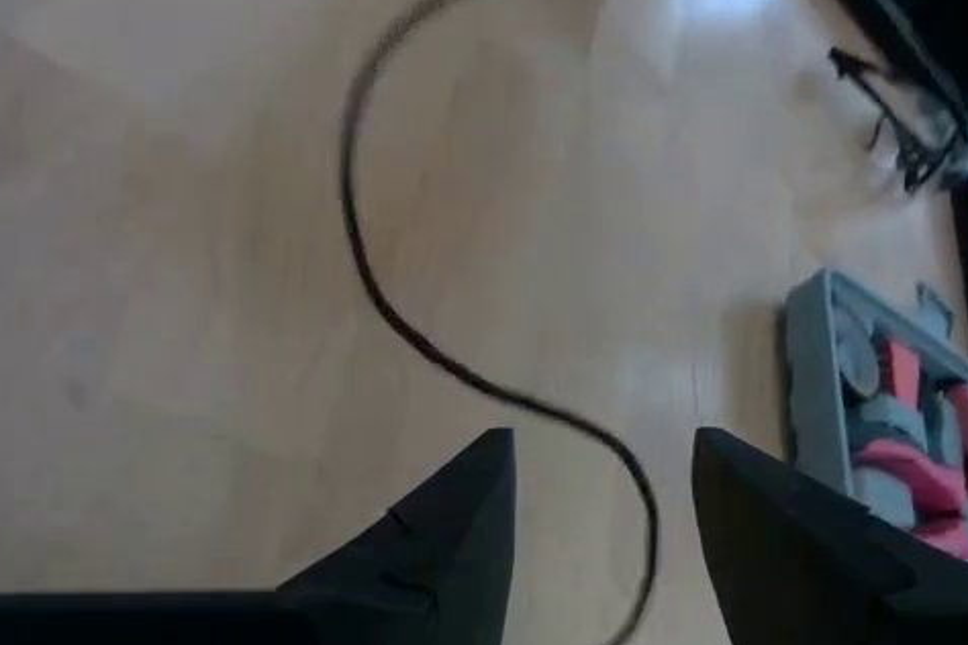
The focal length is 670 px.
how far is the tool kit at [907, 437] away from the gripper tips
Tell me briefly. My estimate: 8.9 inches.
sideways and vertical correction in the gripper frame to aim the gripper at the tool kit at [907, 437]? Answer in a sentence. It's 5.7 inches right and 3.2 inches down in the gripper's frame.
